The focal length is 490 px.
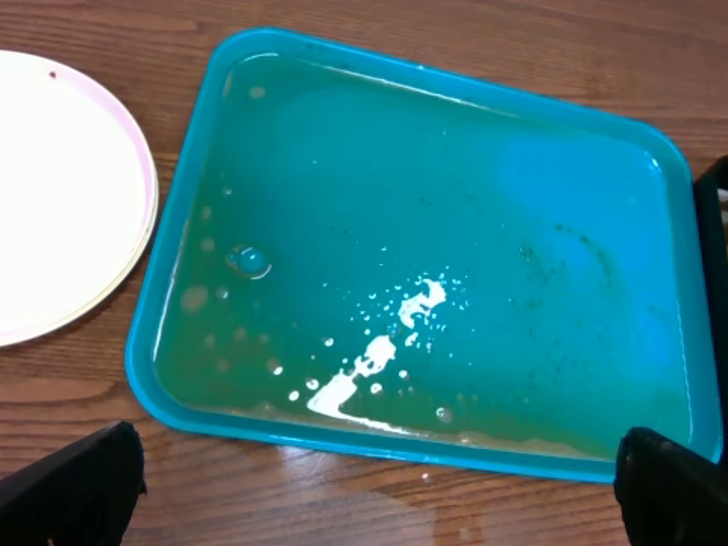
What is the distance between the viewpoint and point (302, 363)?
31.9 centimetres

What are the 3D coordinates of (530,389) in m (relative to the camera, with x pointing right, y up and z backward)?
(0.117, -0.082, -0.343)

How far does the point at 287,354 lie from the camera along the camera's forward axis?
0.318 m

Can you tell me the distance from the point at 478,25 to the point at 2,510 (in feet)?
1.621

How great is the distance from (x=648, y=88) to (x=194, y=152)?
426mm

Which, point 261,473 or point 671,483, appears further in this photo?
point 261,473

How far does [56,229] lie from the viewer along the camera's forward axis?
0.312 m

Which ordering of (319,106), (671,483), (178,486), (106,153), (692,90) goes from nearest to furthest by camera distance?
(671,483) → (178,486) → (106,153) → (319,106) → (692,90)

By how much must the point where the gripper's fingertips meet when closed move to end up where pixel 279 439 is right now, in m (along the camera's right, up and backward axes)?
(-0.051, -0.064, -0.195)

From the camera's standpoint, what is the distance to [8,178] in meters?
0.317

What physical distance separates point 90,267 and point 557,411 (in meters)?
0.322

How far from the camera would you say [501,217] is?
38.5 centimetres

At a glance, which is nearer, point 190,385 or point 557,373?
point 190,385

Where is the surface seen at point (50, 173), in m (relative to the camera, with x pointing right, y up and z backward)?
(-0.202, 0.064, -0.322)

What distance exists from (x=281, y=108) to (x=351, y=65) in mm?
71

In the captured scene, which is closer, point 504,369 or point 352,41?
point 504,369

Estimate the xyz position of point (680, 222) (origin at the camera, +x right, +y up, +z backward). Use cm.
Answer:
(27.2, 4.4, -41.2)

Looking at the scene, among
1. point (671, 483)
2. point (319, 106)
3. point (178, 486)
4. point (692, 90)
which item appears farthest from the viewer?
point (692, 90)

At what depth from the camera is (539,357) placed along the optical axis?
35.2 cm

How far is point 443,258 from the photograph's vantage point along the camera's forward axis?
36.3 cm

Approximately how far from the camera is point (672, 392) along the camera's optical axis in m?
0.364

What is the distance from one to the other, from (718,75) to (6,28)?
2.110ft

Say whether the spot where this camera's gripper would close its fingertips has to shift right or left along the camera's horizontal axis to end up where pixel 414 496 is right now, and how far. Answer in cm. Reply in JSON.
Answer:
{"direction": "right", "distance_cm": 3.0}

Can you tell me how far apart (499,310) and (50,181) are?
0.315 m

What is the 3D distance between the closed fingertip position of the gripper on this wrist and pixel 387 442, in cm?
22.6

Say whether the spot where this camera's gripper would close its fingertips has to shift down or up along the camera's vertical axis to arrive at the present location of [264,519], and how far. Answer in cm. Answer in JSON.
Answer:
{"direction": "down", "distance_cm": 11.0}

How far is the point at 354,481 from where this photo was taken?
30.4cm
